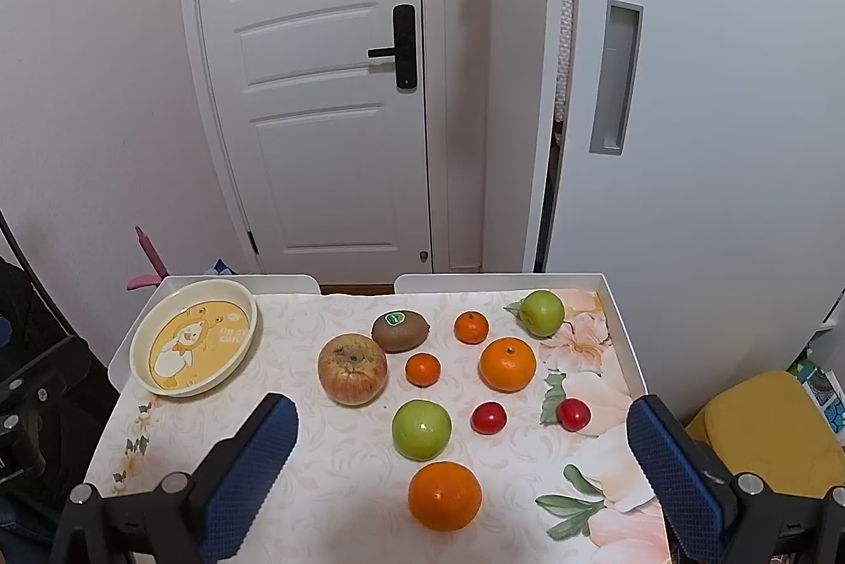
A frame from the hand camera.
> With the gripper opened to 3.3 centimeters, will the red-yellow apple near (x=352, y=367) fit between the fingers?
No
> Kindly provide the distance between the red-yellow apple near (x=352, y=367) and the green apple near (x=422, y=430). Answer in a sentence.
The straight-line distance between the red-yellow apple near (x=352, y=367) and the green apple near (x=422, y=430) is 9.0 centimeters.
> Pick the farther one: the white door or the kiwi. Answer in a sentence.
Of the white door and the kiwi, the more remote from the camera is the white door.
